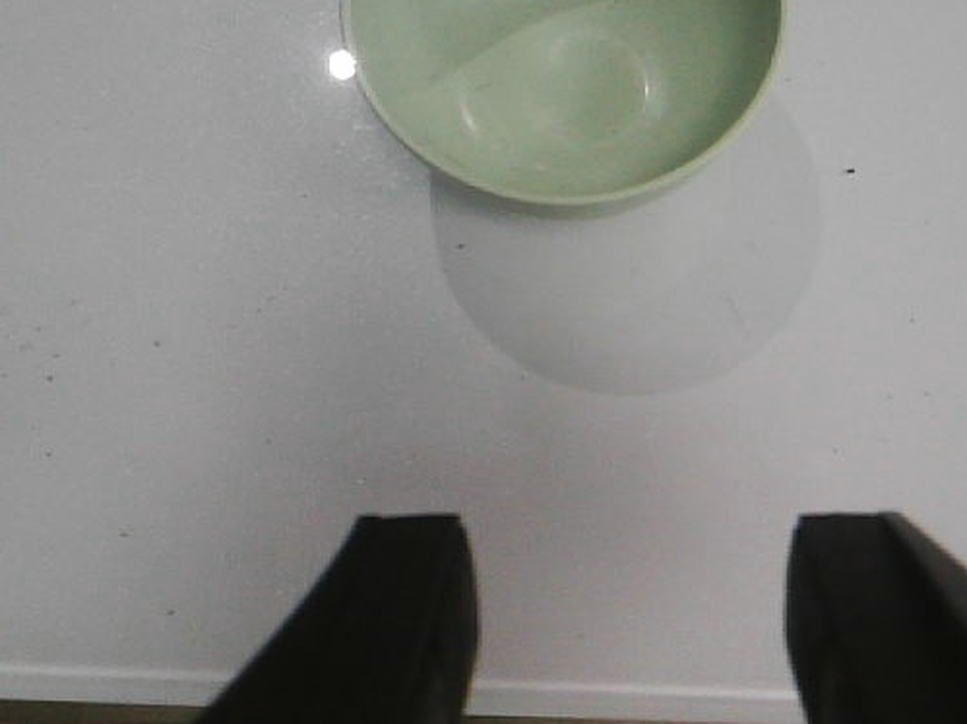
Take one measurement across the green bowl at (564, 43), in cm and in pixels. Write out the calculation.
Real span ≈ 13.1 cm
Edges: (349, 46), (776, 46)
Span in the image = 776 − 349 = 427 px
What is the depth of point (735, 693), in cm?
29.1
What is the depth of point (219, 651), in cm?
29.1
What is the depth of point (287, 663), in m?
0.086
